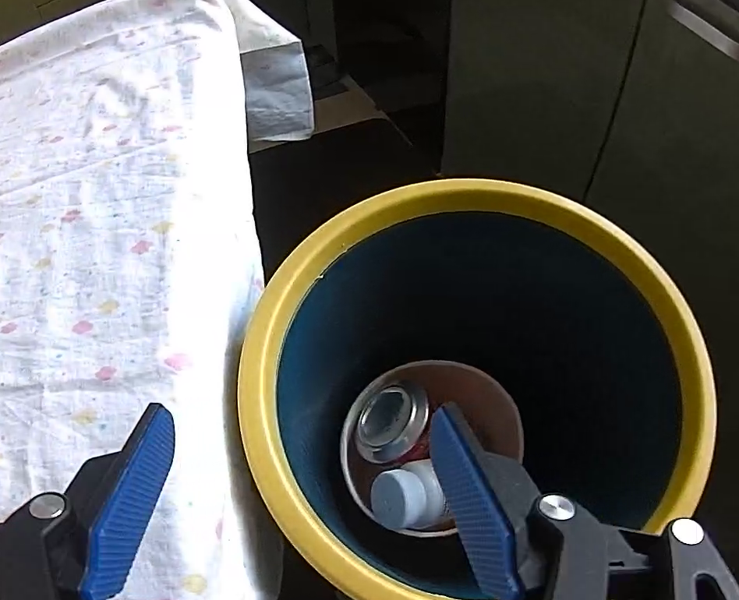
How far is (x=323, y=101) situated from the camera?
139.9 cm

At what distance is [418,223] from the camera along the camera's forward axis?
27.6 centimetres

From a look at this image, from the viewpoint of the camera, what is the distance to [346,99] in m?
1.40

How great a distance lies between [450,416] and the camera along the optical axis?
0.11 m

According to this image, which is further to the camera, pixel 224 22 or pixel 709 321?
pixel 709 321

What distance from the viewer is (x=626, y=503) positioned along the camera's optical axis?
0.677 feet

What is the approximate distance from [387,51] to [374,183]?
33.7cm

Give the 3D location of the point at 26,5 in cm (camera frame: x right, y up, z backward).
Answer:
(-101.6, 92.4, -98.5)

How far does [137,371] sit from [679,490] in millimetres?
233

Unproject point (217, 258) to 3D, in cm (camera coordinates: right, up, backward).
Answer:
(-6.4, 1.8, -19.8)

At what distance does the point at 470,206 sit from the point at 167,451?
0.22 meters

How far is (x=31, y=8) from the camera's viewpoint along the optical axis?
3.286 feet

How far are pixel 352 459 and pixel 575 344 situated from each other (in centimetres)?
17.0

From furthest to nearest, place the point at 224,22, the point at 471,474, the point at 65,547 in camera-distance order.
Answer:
the point at 224,22
the point at 471,474
the point at 65,547

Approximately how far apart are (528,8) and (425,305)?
0.54m

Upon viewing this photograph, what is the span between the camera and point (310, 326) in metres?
0.26

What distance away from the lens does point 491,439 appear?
341mm

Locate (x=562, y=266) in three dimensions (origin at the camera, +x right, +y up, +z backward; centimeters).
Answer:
(11.9, 2.0, -27.7)

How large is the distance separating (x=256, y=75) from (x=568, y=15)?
0.42 meters

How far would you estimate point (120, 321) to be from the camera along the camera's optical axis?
0.17 m

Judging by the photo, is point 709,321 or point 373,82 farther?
point 373,82

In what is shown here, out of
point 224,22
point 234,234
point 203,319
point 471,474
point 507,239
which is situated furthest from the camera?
point 224,22

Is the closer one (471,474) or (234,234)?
(471,474)
